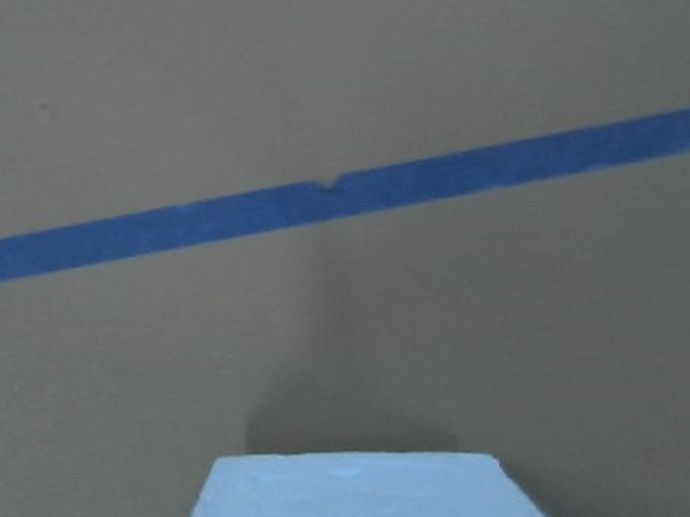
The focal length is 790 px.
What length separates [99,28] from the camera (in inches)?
7.50

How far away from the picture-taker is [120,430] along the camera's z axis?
18.9 centimetres

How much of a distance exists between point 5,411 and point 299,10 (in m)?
0.12

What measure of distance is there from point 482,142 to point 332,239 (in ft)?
0.14

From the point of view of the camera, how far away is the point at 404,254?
18.5 cm

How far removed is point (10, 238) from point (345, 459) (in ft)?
0.31

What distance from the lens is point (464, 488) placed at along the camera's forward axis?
6.16 inches

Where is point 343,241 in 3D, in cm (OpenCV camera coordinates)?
(0.0, -0.4, 18.6)

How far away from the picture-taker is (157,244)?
188 millimetres

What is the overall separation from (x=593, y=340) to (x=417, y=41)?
0.08 m

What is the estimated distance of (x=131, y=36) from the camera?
19.0 centimetres

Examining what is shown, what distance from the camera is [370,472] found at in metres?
0.17

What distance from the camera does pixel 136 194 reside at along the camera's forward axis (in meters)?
0.19

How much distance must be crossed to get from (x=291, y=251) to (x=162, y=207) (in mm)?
32

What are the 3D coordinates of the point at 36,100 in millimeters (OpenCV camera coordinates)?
(-74, -38, 191)

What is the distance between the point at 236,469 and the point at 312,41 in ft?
0.33

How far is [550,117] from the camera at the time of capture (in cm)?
18.5

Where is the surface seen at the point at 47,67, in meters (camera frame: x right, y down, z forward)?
(-0.072, -0.046, 0.191)
